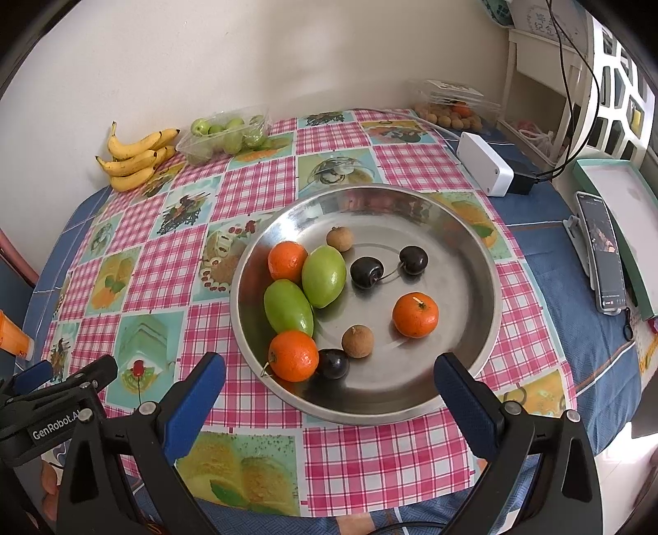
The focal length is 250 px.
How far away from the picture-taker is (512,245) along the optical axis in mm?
236

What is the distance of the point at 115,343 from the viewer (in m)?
0.228

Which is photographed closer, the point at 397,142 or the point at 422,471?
the point at 422,471

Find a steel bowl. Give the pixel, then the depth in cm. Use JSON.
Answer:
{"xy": [460, 231], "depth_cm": 22.0}

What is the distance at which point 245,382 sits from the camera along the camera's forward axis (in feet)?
0.647

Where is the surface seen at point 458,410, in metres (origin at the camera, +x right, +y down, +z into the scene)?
(0.050, 0.049, 0.078)

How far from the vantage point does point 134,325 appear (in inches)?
9.43

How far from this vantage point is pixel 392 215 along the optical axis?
26.4 centimetres

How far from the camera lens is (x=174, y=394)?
0.070 meters

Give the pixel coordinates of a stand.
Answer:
(580, 248)

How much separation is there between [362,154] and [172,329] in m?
0.354

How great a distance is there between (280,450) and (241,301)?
0.419 ft

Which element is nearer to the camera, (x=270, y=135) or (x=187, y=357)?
(x=187, y=357)

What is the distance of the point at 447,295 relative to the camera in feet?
0.708

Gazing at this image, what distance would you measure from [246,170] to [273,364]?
33.0 cm

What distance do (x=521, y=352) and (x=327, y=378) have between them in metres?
0.178

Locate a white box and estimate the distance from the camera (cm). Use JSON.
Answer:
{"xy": [485, 163], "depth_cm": 27.1}

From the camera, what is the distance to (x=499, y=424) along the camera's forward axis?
0.055 meters

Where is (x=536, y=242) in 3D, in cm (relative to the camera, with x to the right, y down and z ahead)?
(26.4, -5.1, 23.5)

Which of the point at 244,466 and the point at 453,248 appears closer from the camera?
the point at 244,466
